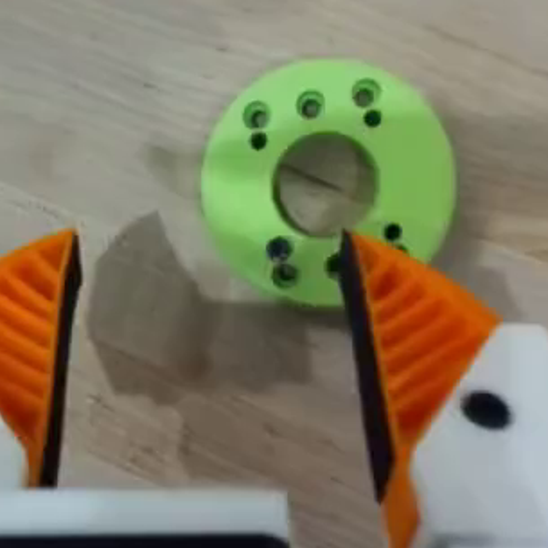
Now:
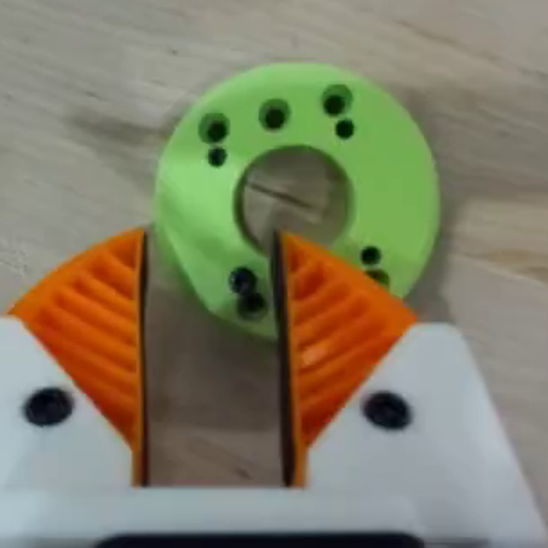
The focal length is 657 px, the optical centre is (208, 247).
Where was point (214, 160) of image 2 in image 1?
[256, 144]
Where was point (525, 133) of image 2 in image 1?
[537, 128]
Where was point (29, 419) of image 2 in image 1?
moved
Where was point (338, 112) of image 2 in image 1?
[367, 104]
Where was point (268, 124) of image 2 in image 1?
[304, 113]
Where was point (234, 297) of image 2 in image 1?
[270, 266]
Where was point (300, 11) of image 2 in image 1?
[336, 16]
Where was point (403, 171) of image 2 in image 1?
[423, 157]
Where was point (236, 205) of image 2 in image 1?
[273, 185]
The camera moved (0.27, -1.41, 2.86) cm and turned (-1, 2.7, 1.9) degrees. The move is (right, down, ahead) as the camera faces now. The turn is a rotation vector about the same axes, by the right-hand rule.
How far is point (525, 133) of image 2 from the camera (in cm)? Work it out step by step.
In image 1: (537, 128)
Lens distortion: small
Corrected for the turn = (537, 128) rotated by (1, -2.7, -1.9) degrees = (496, 109)
Disparity in x = 496 - 525 = -29 px
Pixels from centre = 496 - 208 = 288 px
Depth = (focal length * move right - pixels from centre * move ahead) / disparity = (657 * 0.27 - 288 * 2.86) / (-29) = (177.39 - 823.68) / (-29) = -646.29 / (-29) = 22.3 cm
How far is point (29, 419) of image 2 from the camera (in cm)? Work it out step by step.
In image 1: it moved, so can't triangulate
Depth ≈ 13.7 cm
